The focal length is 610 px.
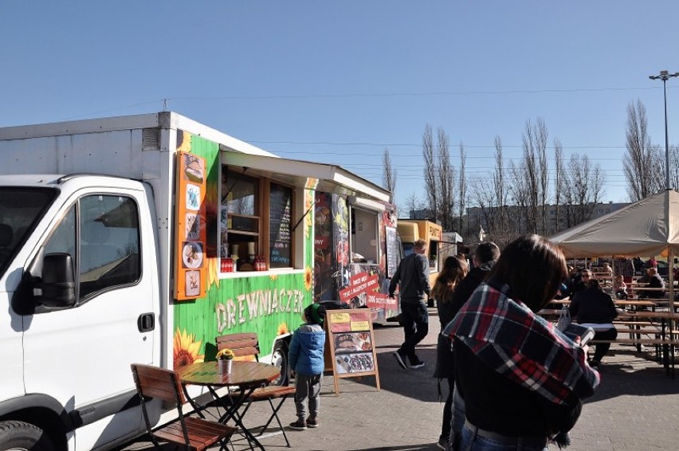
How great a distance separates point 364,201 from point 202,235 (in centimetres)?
504

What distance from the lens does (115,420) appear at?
14.4 feet

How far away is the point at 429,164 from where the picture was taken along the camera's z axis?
46.3 metres

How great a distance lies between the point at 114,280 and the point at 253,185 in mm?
3252

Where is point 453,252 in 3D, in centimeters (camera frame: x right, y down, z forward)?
(442, 104, 2358)

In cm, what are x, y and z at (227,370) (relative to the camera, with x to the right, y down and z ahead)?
(-92, 120, 498)

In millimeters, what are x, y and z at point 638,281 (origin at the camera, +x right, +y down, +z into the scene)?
(9885, 1856, 20016)

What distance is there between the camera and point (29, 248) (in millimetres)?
3719

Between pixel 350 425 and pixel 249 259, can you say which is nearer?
pixel 350 425

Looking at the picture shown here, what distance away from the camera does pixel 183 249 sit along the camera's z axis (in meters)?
5.21

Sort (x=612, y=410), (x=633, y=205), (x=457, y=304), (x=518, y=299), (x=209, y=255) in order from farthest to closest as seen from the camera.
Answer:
(x=633, y=205) > (x=612, y=410) > (x=209, y=255) > (x=457, y=304) > (x=518, y=299)

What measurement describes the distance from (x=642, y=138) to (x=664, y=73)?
12379mm

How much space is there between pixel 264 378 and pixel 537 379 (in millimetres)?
2907

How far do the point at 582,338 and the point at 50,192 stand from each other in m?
3.43

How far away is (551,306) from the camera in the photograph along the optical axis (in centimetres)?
1178

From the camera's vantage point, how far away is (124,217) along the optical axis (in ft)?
15.4

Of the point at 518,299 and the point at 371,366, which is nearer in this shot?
the point at 518,299

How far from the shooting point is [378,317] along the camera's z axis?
1084 centimetres

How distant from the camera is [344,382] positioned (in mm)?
8430

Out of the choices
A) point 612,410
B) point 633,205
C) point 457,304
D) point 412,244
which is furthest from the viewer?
point 412,244

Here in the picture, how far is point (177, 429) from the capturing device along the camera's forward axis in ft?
15.1

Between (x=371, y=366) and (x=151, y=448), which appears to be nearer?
(x=151, y=448)

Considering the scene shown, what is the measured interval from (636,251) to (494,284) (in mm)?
7559
